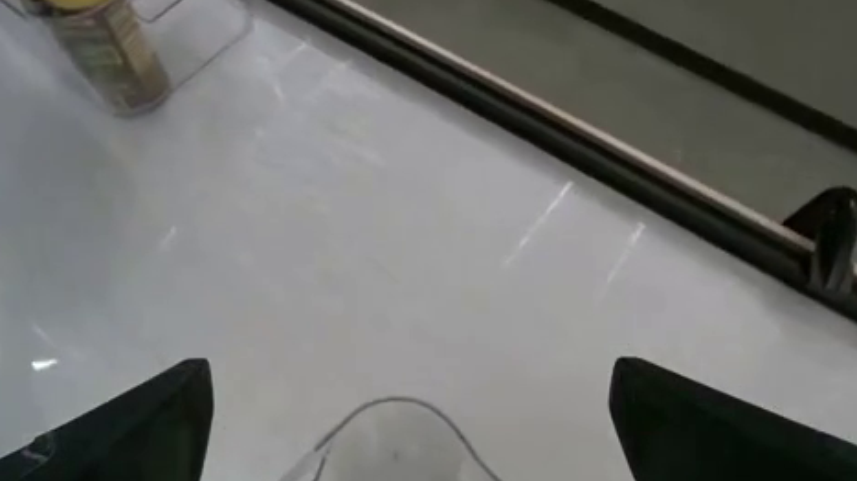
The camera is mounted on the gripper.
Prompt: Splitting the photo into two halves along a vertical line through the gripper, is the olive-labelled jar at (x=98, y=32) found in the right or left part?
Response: Left

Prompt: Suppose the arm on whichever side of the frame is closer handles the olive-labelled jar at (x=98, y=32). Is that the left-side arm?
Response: Yes

